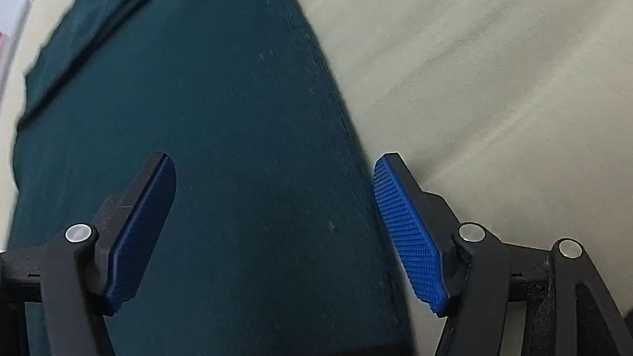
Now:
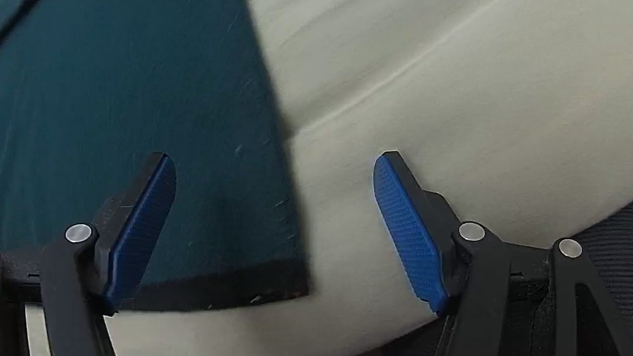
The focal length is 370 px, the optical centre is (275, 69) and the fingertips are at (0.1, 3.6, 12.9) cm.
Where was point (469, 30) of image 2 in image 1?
[570, 78]
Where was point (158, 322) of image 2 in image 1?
out of view
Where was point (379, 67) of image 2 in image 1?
[482, 127]
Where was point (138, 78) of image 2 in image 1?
[206, 145]
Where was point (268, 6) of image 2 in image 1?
[352, 63]
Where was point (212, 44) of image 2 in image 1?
[290, 109]
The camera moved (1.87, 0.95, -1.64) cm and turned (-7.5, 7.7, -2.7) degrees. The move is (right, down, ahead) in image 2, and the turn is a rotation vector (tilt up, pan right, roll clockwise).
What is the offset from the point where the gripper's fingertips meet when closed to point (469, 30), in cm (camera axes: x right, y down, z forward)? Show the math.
Same point in image 1: (570, 78)
Lens distortion: too large to triangulate
Depth ≈ 14.1 cm
Right of the camera ≈ 8.2 cm
Down from the camera ≈ -1.7 cm
From the fingertips = (right, down, depth) - fingertips = (8.2, -1.7, 14.1) - (0.1, 3.6, 12.9) = (8.1, -5.3, 1.2) cm
If I closed now, would that point be between the fingertips? no
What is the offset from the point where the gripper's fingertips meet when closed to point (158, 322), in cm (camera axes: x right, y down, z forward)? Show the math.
Same point in image 1: out of view, so can't triangulate
Depth ≈ 16.8 cm
Right of the camera ≈ -6.7 cm
Down from the camera ≈ 14.5 cm
From the fingertips = (right, down, depth) - fingertips = (-6.7, 14.5, 16.8) - (0.1, 3.6, 12.9) = (-6.8, 10.9, 3.9) cm
If I closed now, would that point be between the fingertips? no
